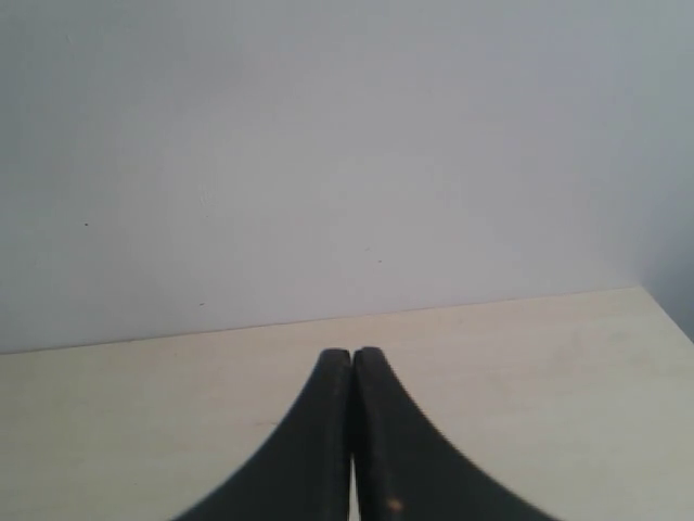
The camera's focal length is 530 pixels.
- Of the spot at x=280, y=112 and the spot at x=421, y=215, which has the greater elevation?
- the spot at x=280, y=112
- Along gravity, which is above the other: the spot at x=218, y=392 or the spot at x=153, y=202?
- the spot at x=153, y=202
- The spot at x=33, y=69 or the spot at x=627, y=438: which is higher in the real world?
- the spot at x=33, y=69
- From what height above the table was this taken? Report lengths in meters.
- approximately 0.452 meters
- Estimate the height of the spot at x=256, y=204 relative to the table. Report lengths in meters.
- approximately 0.174 meters
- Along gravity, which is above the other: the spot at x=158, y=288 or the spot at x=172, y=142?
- the spot at x=172, y=142
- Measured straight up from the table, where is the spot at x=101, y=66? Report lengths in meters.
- approximately 0.330 meters
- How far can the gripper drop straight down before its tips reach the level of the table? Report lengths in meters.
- approximately 0.359 meters
